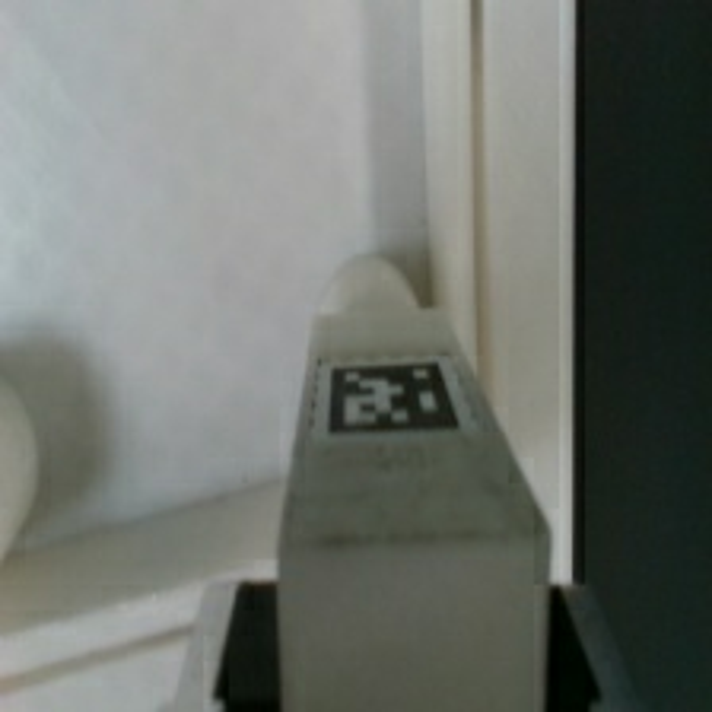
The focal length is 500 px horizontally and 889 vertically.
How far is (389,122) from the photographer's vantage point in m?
0.13

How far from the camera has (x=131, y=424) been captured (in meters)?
0.14

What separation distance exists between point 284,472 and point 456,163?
7.1 centimetres

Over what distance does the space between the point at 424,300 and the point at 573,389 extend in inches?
2.04

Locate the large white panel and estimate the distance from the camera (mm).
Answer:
(192, 224), 134 mm

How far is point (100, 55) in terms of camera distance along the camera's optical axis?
4.94 inches

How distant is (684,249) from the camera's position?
15.1cm

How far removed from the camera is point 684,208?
0.487 ft

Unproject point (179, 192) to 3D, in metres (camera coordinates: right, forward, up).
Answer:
(-0.048, 0.133, 0.023)

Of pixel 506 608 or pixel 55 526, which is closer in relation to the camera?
pixel 506 608

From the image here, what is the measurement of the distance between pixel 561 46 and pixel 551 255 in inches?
1.02

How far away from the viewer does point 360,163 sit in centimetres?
13.5

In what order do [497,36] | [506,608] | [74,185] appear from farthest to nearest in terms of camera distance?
[74,185], [497,36], [506,608]

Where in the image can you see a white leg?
[402, 510]

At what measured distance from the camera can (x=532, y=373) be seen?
0.401ft

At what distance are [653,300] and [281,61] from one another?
0.12m

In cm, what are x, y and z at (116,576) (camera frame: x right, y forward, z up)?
(-6.6, 13.5, -3.4)

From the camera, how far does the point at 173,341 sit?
5.47 inches

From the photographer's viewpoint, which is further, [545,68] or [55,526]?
[55,526]
